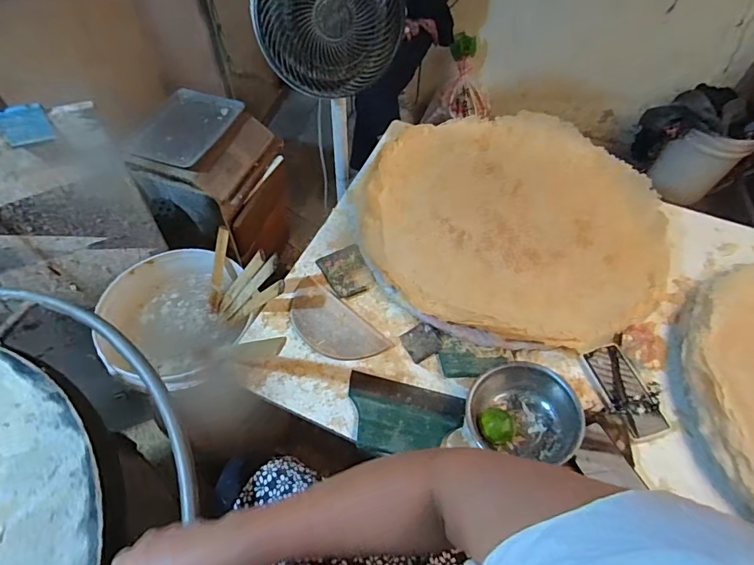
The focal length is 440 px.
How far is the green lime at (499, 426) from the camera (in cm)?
69.1
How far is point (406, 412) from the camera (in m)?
0.707
